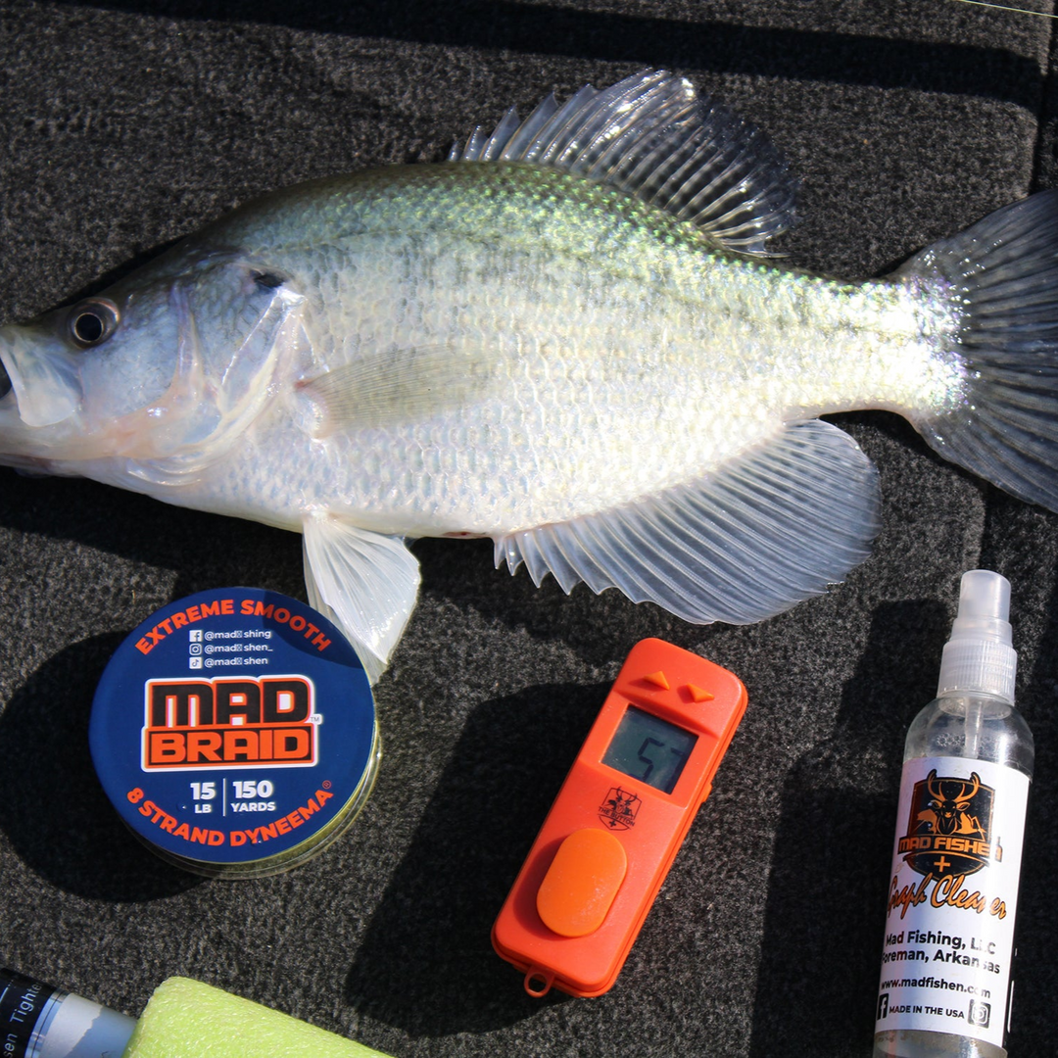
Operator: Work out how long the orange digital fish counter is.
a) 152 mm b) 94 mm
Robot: b)
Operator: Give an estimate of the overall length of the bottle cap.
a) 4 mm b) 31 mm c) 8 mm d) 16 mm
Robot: b)
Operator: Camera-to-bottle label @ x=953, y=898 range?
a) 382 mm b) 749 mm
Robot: a)
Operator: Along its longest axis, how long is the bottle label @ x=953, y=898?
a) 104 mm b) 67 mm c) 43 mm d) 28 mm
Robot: b)
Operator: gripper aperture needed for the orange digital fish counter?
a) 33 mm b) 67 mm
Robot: a)
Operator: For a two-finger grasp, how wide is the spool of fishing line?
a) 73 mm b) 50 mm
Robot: a)
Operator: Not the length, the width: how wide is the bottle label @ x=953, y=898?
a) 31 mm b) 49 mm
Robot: a)
